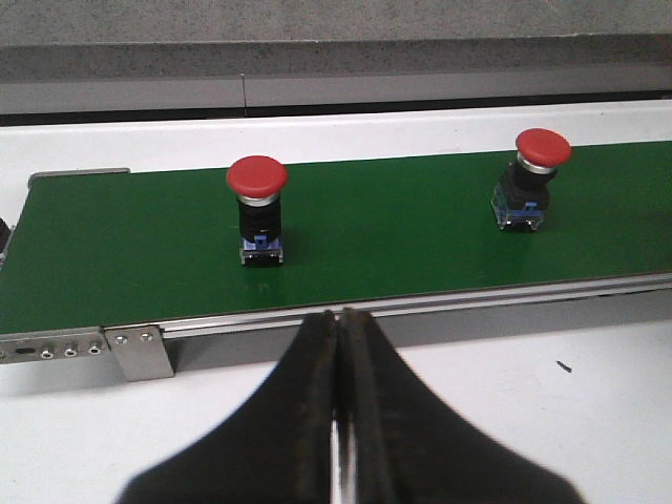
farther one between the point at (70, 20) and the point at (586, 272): point at (70, 20)
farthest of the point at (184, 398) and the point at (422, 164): point at (422, 164)
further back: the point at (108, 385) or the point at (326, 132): point at (326, 132)
